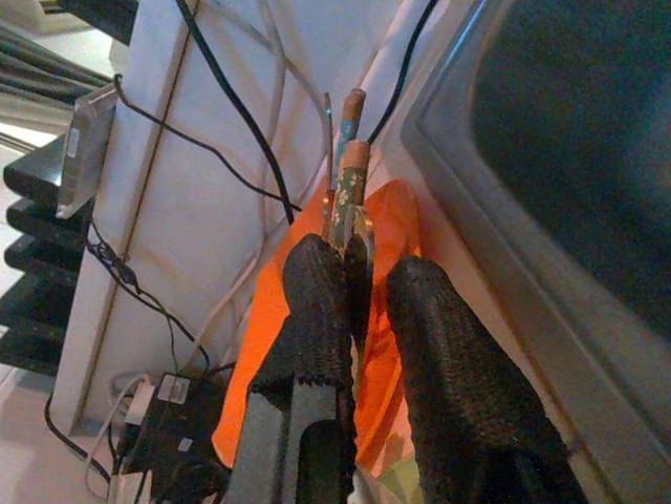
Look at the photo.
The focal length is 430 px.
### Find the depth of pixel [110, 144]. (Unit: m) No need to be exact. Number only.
0.40

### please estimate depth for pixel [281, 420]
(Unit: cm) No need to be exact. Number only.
6

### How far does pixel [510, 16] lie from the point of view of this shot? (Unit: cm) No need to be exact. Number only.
28

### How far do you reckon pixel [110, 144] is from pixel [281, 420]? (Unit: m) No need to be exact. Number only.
0.41

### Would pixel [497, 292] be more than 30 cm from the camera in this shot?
nope

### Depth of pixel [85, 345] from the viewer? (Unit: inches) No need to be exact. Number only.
22

